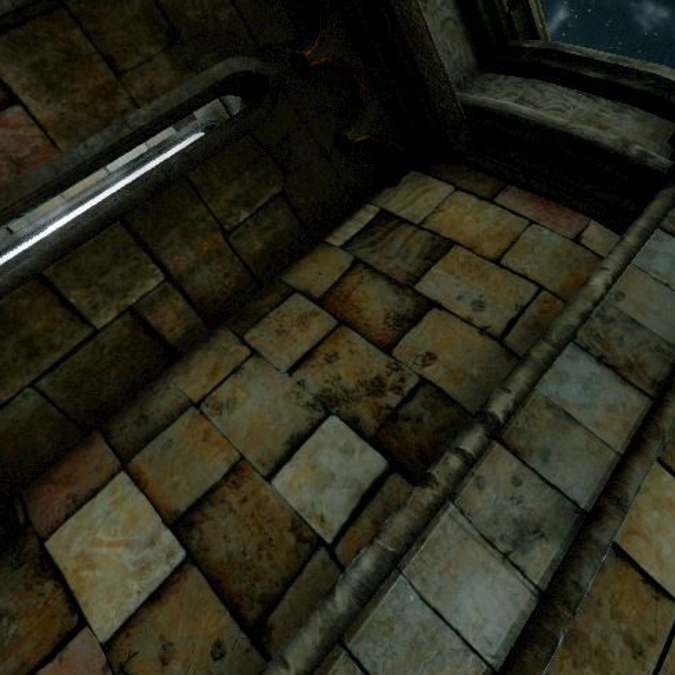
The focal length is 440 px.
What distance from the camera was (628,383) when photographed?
1.94 meters

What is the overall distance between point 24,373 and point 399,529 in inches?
76.0

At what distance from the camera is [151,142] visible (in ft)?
17.6

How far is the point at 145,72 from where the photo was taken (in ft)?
7.24

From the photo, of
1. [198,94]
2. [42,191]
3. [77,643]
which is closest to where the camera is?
[77,643]

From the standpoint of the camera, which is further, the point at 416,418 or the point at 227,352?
the point at 227,352

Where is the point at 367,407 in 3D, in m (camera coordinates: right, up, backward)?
(0.15, -0.34, -2.26)

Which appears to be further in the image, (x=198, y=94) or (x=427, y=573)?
(x=198, y=94)

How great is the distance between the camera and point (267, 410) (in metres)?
2.33

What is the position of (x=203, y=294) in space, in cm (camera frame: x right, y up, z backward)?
(-79, 27, -261)

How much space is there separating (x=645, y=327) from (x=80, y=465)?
9.31 ft

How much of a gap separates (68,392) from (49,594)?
2.93 ft

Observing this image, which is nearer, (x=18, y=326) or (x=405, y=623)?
(x=405, y=623)

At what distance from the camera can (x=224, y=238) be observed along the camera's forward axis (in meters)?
2.61

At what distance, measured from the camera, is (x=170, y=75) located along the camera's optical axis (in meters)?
2.27

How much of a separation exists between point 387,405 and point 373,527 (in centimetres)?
55

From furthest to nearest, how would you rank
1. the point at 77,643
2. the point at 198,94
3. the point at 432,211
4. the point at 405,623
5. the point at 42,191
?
the point at 432,211, the point at 198,94, the point at 42,191, the point at 77,643, the point at 405,623

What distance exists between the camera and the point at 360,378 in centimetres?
235

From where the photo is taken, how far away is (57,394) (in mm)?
2323

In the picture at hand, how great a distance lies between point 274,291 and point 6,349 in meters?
1.39

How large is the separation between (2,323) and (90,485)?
0.89 m

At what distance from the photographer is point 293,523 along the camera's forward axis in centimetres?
204

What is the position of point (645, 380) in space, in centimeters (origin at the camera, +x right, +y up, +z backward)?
(134, -18, -194)
